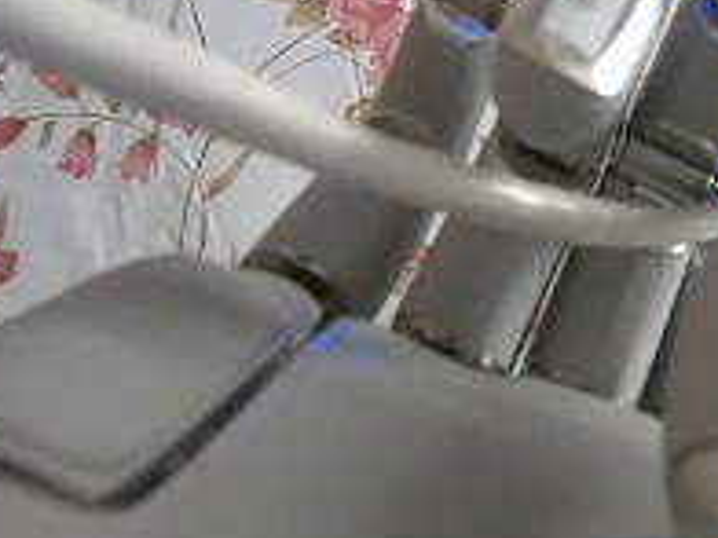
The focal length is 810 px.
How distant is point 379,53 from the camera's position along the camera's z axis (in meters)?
0.492

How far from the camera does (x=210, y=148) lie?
1.568 ft

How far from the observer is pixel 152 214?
475 mm

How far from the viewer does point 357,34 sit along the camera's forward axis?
1.602ft

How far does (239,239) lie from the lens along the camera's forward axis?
1.587 ft

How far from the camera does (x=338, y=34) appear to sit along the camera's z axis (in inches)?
19.15

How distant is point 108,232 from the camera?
1.548ft
